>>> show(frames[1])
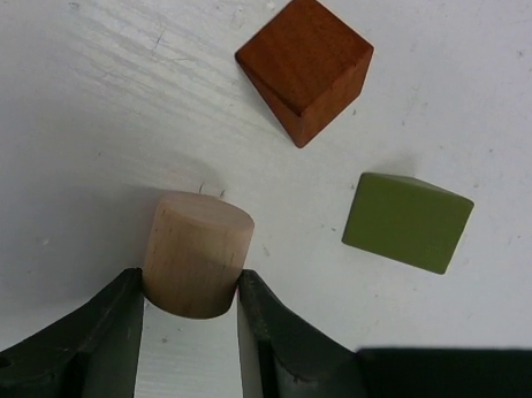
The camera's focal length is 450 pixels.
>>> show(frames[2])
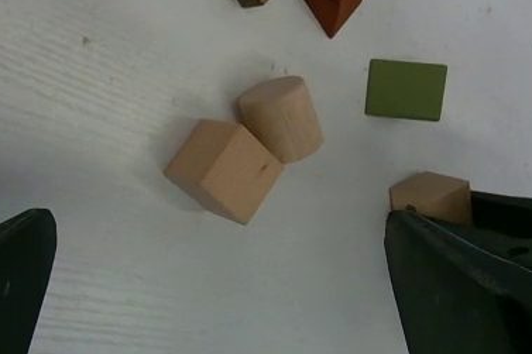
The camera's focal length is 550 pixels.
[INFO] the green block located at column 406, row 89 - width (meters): 0.039
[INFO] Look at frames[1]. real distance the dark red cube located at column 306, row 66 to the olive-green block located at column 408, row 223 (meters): 0.071
